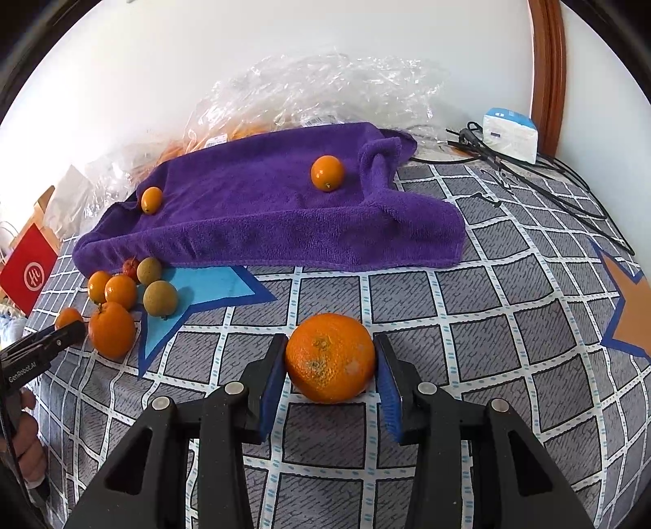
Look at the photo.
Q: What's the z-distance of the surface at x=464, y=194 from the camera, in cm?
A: About 19.8 centimetres.
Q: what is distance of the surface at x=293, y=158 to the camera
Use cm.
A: About 28.9 centimetres.
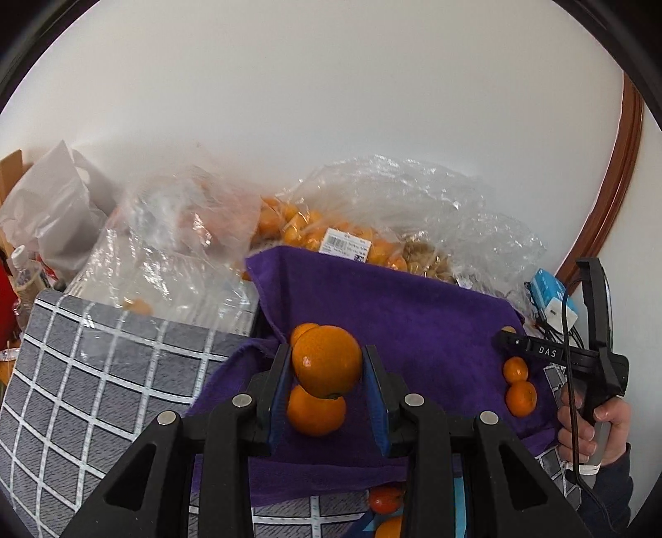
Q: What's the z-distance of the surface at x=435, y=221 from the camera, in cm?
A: About 35.2 centimetres.
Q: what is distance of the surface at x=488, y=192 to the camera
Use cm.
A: About 37.1 centimetres.
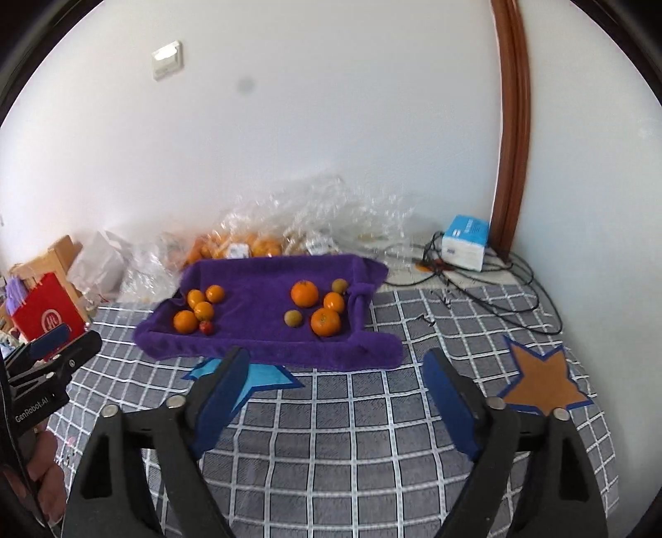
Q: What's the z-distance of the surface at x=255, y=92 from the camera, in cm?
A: About 41.7 centimetres.
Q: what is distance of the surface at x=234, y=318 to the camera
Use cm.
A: About 38.4 centimetres.
